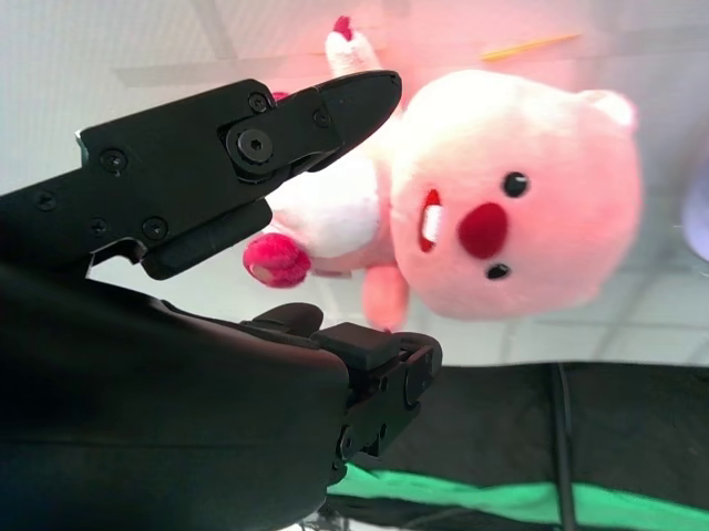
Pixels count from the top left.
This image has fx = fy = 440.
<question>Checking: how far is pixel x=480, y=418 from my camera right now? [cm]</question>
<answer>approx. 80.4 cm</answer>
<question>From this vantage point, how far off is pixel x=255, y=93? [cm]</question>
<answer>approx. 8.2 cm</answer>
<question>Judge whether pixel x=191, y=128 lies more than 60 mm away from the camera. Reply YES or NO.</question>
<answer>YES</answer>
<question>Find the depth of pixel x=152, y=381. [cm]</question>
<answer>approx. 6.1 cm</answer>
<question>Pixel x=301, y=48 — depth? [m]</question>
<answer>approx. 0.213 m</answer>
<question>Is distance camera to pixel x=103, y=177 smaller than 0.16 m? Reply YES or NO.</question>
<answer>YES</answer>
